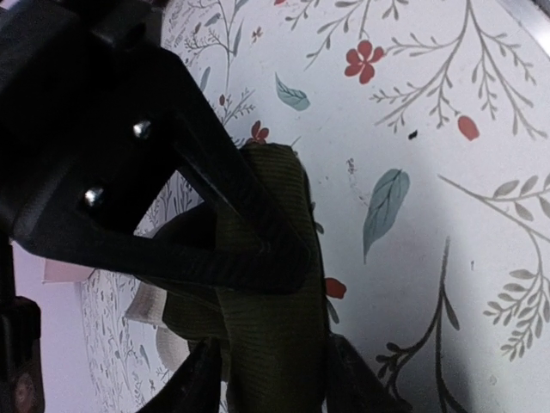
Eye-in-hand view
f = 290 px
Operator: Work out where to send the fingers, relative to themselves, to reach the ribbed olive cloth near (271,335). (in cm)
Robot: 0.0 cm to the left, 1.6 cm up and 0.6 cm back to get there.
